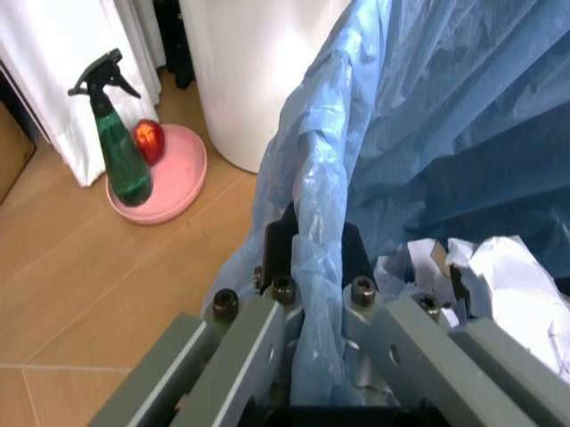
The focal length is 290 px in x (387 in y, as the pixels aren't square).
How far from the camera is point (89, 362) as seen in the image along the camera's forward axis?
1.537 ft

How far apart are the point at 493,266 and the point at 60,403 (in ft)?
1.894

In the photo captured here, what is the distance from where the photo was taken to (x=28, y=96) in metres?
0.501

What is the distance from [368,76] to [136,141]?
1.903 feet

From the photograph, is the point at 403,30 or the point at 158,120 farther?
the point at 158,120

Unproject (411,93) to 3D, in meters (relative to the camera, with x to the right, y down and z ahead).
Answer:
(0.082, -0.058, 0.182)

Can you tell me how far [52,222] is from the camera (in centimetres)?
58.6

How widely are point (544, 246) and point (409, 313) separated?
197 mm

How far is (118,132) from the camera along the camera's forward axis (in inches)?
20.90

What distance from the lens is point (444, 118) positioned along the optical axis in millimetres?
190

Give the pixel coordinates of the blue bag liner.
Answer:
[312, 267]

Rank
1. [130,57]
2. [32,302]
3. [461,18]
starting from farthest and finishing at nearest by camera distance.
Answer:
1. [130,57]
2. [32,302]
3. [461,18]

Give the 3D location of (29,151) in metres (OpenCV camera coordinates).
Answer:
(-0.577, -0.108, 0.654)

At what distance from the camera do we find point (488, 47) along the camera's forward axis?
166 mm

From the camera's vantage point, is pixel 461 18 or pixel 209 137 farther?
pixel 209 137

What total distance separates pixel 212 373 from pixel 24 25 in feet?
2.035

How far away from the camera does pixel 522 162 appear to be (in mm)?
193

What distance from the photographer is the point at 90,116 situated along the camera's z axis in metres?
0.572
